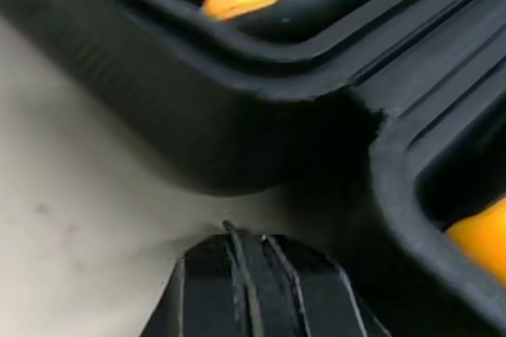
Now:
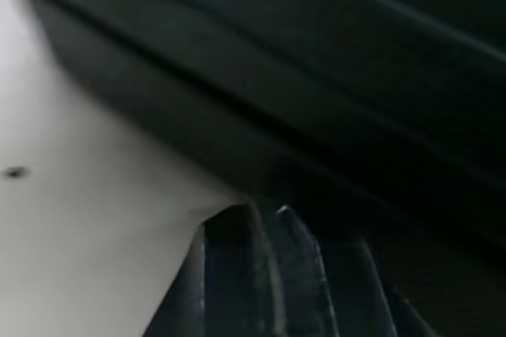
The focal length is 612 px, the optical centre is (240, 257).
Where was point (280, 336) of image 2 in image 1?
on the gripper
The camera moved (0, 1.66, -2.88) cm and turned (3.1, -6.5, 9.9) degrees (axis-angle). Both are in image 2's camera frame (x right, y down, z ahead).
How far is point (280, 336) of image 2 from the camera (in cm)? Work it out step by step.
Same point in image 1: it moves with the camera, so can't triangulate
Estimated depth ~ 6.1 cm
